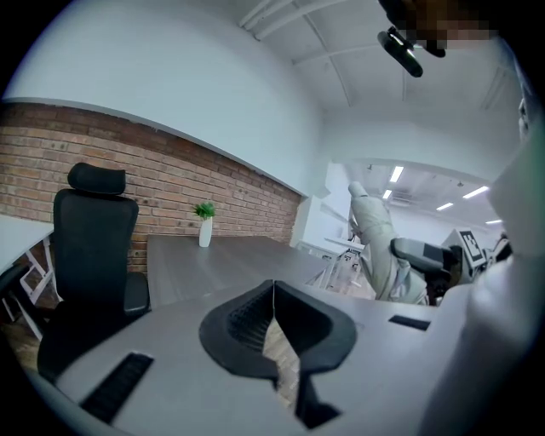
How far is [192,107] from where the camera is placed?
0.599 metres

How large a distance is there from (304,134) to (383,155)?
120.2cm

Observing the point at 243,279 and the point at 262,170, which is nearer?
the point at 243,279

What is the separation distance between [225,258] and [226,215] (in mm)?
518

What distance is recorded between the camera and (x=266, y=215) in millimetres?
1542

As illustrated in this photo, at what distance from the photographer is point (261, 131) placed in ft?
3.521

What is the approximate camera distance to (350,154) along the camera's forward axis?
1720 millimetres

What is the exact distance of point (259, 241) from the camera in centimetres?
127.6

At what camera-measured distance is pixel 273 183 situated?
1535mm

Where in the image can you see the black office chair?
(93, 248)

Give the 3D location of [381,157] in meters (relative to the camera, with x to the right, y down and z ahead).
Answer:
(1.567, -0.868, 1.434)

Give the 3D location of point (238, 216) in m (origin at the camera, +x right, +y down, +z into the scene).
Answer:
(-0.348, -0.003, 1.235)

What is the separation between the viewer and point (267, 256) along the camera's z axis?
2.994ft

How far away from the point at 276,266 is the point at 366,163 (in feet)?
7.068

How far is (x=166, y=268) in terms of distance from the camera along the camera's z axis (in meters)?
0.431

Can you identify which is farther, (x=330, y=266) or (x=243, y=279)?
(x=330, y=266)

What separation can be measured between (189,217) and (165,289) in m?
0.670

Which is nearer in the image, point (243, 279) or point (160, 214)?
point (243, 279)
